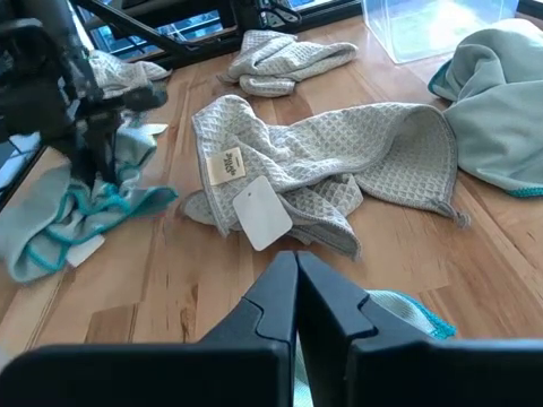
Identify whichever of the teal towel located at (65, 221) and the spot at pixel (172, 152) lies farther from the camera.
spot at pixel (172, 152)
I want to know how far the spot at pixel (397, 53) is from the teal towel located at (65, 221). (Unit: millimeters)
450
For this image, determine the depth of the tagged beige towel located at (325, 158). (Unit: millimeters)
316
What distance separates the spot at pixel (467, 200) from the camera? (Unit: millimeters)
280
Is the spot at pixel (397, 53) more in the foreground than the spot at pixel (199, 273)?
no
